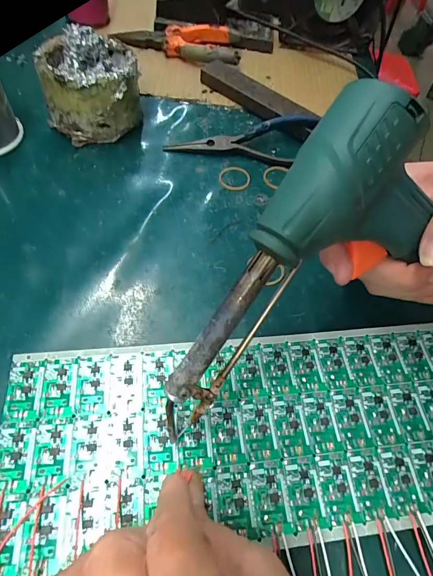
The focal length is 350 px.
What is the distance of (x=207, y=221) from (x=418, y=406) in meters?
0.20

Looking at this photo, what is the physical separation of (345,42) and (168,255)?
422mm

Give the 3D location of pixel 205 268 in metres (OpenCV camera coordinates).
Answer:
(-0.009, -0.015, 0.275)

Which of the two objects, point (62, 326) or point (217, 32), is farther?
point (217, 32)

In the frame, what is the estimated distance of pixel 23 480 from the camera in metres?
0.18

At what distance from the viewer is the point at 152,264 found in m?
0.27

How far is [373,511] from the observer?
7.45 inches

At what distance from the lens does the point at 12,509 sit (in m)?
0.17

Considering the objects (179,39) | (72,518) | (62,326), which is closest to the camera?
(72,518)

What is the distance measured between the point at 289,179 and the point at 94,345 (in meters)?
0.16

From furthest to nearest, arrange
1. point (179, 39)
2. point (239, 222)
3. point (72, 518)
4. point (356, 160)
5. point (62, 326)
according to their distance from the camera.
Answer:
point (179, 39), point (239, 222), point (62, 326), point (72, 518), point (356, 160)

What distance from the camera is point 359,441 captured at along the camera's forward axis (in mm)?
207

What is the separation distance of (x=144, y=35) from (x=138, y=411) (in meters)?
0.44

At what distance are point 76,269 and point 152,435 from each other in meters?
0.14

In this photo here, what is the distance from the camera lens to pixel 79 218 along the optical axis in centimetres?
28.7

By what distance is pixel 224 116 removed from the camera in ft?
1.24

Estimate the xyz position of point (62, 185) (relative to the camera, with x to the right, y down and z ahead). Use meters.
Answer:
(-0.134, -0.090, 0.305)

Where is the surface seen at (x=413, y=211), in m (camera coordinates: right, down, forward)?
(0.104, -0.041, 0.185)

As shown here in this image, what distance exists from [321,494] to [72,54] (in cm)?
37.2

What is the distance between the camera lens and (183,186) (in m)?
0.32

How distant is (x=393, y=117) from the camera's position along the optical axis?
146mm

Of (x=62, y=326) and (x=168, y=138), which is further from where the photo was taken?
(x=168, y=138)

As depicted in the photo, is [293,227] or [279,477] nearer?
[293,227]
